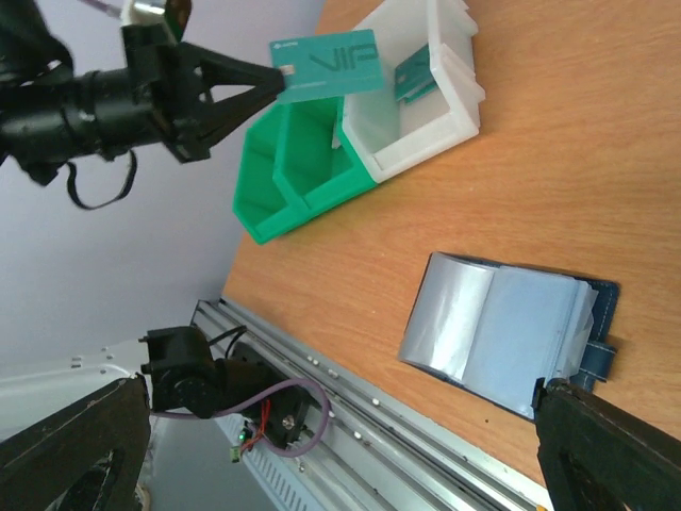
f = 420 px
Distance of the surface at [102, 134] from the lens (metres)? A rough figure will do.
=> Estimated at 0.30 m.
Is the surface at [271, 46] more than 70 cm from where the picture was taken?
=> no
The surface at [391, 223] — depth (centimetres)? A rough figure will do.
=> Roughly 45 cm from the viewpoint.
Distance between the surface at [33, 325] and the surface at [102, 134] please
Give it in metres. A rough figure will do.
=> Straight line: 0.51 m.
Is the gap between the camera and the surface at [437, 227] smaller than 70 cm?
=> yes
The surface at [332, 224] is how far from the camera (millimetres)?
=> Somewhere near 531 mm.
